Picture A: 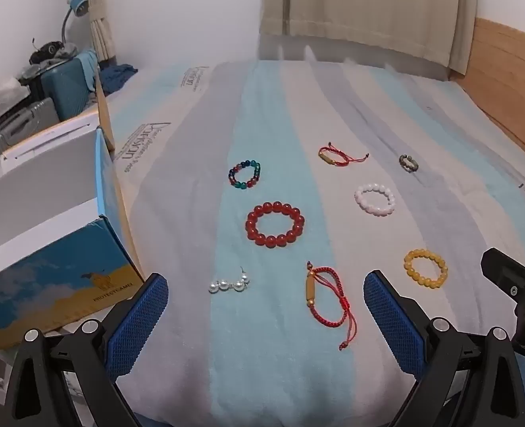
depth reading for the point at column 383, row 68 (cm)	109.5
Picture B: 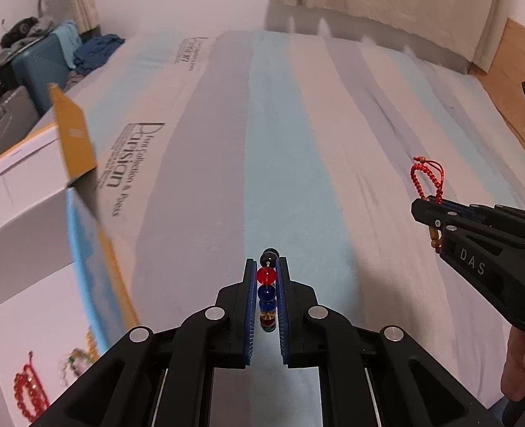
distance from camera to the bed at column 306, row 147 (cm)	44.2
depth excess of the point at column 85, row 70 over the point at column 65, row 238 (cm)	44.9
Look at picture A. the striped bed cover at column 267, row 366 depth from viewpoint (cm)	19.8
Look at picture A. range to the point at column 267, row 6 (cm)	81.3
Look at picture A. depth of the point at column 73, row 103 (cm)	77.9
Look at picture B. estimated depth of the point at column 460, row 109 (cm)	67.4
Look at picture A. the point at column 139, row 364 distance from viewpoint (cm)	19.0
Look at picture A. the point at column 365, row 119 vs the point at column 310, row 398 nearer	point at column 310, row 398
